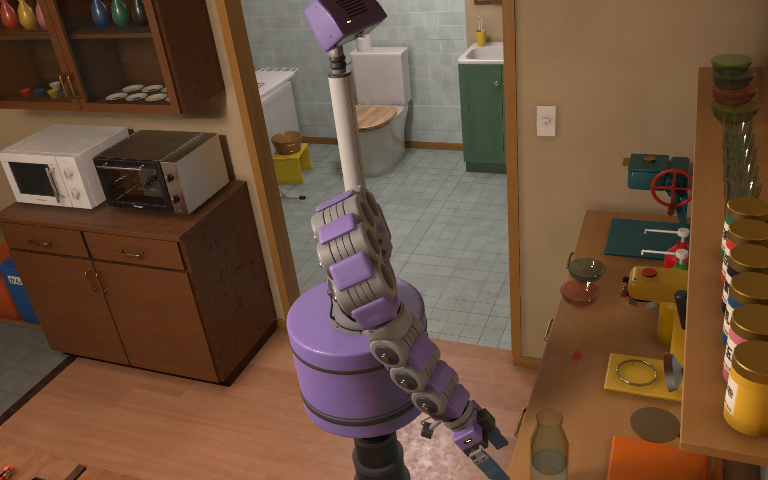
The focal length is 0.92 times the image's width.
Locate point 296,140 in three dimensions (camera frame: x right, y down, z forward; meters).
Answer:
(-0.641, -0.729, 5.215)

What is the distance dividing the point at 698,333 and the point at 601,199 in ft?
5.31

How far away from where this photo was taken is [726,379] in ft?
3.49

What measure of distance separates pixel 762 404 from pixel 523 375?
91.43 inches

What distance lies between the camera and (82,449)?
10.251ft

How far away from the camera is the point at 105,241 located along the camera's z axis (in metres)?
3.09

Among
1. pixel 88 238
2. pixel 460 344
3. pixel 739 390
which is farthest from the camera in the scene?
pixel 460 344

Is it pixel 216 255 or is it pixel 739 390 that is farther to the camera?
pixel 216 255

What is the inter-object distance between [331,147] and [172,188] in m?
2.98

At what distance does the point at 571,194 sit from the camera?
108.79 inches

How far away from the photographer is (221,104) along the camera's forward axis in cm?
316.5

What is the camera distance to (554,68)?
2544mm

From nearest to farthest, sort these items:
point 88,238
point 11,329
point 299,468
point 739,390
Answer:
1. point 739,390
2. point 299,468
3. point 88,238
4. point 11,329

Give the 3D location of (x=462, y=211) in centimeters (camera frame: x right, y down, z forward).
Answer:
(51.4, -18.7, 465.9)

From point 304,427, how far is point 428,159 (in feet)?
9.34

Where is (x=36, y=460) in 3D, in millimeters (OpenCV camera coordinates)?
(-1014, 643, 2076)

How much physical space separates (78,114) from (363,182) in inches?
93.45

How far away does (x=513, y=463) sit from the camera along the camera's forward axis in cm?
169.3

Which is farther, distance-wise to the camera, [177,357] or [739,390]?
[177,357]

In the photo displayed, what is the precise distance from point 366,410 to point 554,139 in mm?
1440

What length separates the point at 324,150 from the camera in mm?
5848

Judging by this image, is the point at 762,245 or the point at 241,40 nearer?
the point at 762,245

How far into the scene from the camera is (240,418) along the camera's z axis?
3185mm
